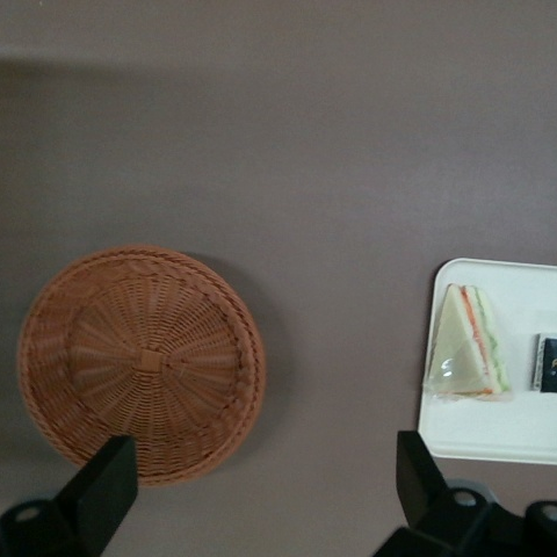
true length of the sandwich - 14.6cm.
the sandwich distance to camera - 59.0cm.
point-to-point distance the basket located at (x=143, y=361)–the sandwich located at (x=469, y=345) - 42.5cm.
the sandwich breadth - 8.6cm.
the basket distance from viewpoint - 57.8cm.
